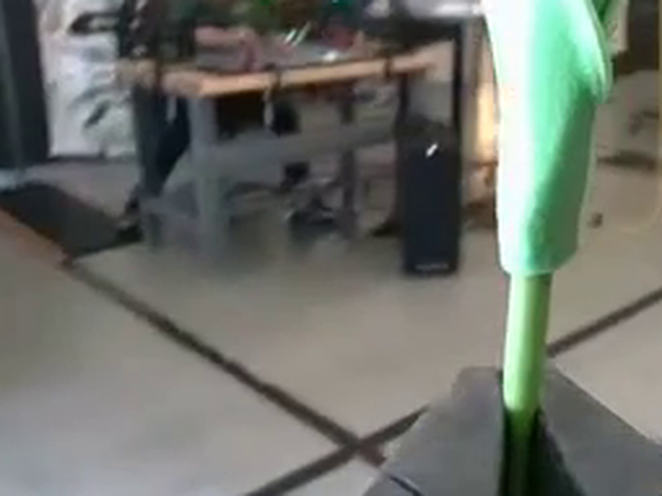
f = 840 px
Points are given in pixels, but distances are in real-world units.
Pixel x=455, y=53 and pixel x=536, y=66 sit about 455 centimeters from each other.
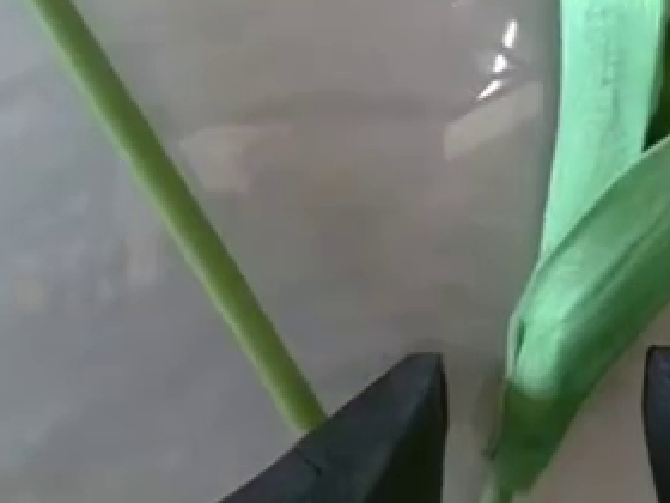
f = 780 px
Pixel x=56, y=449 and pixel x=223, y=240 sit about 4 centimeters from each other.
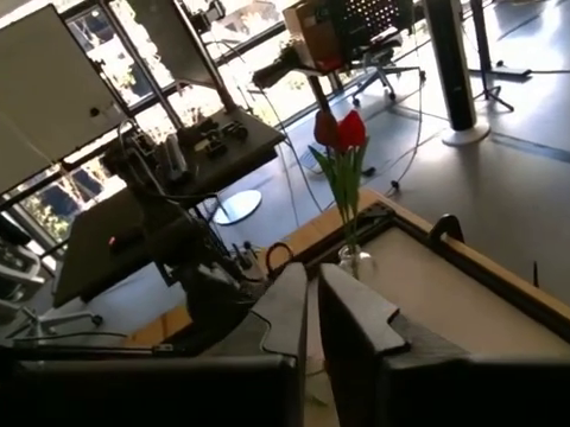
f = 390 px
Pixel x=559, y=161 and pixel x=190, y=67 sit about 190 centimeters from each other.
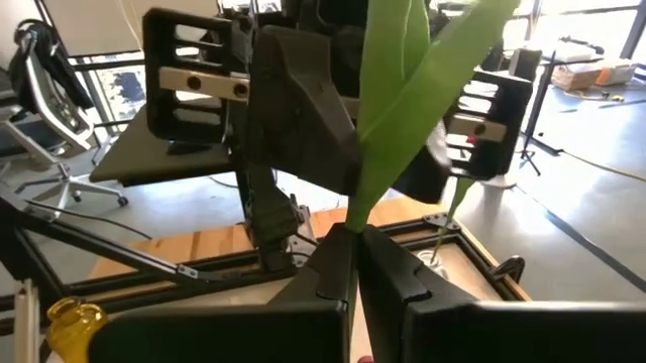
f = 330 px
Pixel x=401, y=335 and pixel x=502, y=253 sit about 201 centimeters from each other.
